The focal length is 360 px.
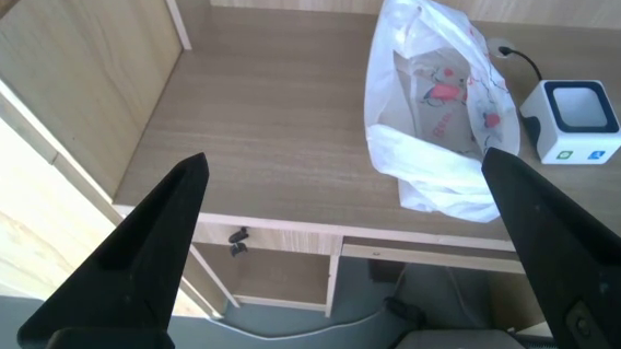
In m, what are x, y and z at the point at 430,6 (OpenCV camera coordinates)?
(0.172, -0.242, 0.525)

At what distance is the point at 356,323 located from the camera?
1086mm

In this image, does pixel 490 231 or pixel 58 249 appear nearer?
pixel 490 231

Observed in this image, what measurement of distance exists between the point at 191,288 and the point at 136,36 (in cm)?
56.8

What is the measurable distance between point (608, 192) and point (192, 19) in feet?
2.373

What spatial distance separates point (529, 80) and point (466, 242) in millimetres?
348

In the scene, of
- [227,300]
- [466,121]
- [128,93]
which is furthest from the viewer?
[227,300]

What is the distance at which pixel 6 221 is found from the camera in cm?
54.9

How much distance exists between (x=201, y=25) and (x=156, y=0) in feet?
0.491

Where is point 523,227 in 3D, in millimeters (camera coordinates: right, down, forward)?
(61, 15, 104)

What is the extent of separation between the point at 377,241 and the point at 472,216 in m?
0.167

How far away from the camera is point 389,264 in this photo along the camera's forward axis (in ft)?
3.876

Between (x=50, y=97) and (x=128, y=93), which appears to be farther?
(x=128, y=93)

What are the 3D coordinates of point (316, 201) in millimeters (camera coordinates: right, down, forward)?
(8, 38, 494)

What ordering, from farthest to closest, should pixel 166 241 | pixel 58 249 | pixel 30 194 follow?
pixel 58 249, pixel 30 194, pixel 166 241

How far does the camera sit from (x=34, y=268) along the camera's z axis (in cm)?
77.0

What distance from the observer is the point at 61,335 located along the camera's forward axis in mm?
63

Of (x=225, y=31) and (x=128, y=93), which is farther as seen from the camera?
(x=225, y=31)

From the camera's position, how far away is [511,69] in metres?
0.650

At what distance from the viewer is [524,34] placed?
2.315ft

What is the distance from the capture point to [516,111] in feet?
1.939

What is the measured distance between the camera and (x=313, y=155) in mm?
539

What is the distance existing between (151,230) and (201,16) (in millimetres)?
718
